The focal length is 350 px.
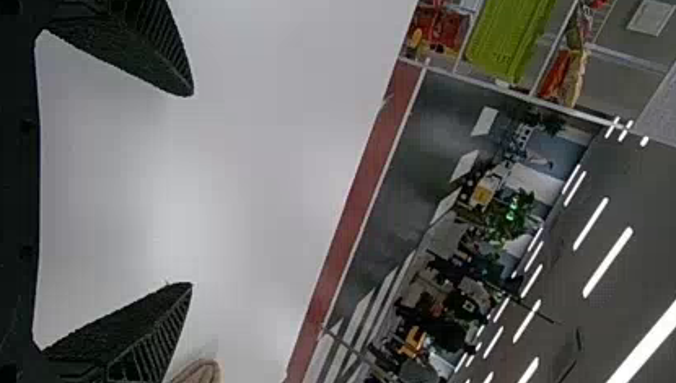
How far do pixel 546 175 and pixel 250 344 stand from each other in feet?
33.523

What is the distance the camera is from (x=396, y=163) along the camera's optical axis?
325.3 centimetres

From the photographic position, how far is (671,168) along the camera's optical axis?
4.781m

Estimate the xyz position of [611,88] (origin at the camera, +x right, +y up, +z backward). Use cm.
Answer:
(119.5, 44.9, -153.0)

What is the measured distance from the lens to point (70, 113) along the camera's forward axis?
183 mm

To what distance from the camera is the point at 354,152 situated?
1.622ft

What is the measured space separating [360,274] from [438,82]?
214.8cm

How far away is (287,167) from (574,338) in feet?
19.340

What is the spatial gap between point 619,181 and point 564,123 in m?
3.043

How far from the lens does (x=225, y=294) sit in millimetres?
389

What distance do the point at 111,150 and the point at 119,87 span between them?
0.128 ft

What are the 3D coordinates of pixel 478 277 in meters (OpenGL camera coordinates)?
(2.726, -1.681, -6.879)

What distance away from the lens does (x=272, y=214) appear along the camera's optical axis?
1.295ft

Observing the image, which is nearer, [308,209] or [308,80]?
[308,80]

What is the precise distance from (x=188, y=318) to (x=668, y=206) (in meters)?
5.828

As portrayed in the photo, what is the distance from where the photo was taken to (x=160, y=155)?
0.240 metres

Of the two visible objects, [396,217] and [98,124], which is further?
[396,217]

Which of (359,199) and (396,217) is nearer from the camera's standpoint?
(359,199)

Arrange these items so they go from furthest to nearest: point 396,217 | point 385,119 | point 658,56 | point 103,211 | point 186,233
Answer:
point 396,217, point 385,119, point 658,56, point 186,233, point 103,211

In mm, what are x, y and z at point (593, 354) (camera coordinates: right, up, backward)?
(3015, -1922, -4151)

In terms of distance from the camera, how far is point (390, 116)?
8.837 ft

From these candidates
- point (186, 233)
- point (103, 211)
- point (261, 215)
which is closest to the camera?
point (103, 211)

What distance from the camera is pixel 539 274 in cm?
794.6
